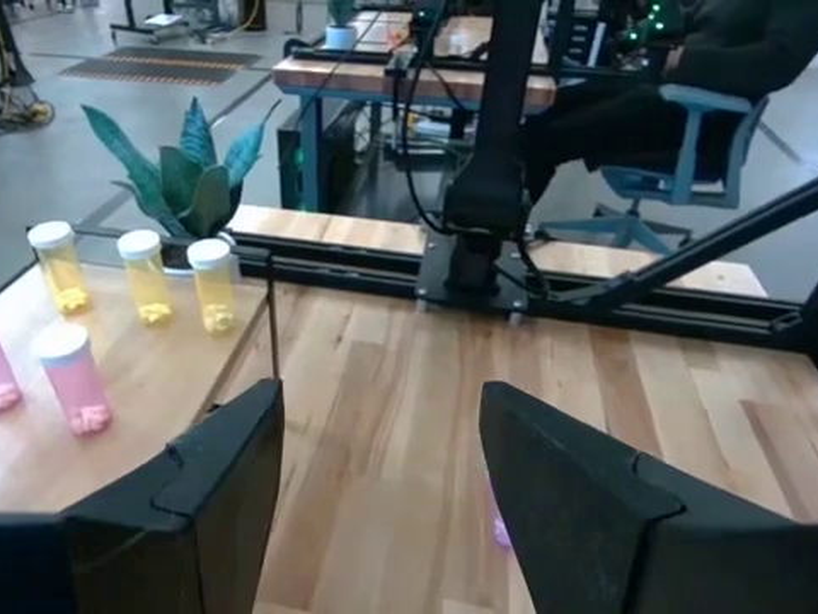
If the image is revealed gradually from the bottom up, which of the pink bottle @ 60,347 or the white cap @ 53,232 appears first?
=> The pink bottle
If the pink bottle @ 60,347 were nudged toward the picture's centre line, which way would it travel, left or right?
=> Right
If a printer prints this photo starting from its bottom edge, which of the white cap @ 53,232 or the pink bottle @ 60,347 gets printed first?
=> The pink bottle
